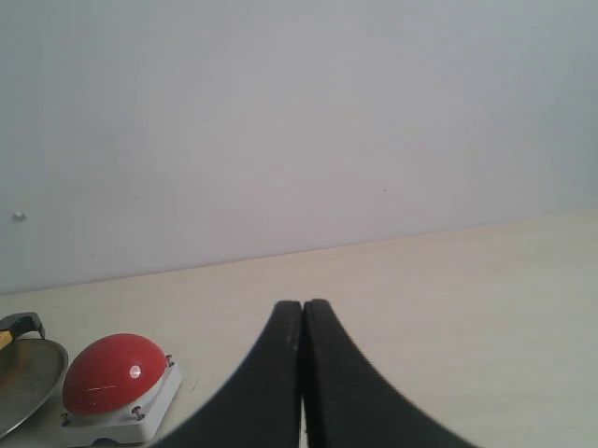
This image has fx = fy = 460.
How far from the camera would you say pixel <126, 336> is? about 43.5 cm
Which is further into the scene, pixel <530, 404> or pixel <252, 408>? pixel <530, 404>
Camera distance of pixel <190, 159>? about 62.6 cm
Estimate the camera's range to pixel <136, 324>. about 58.6 cm
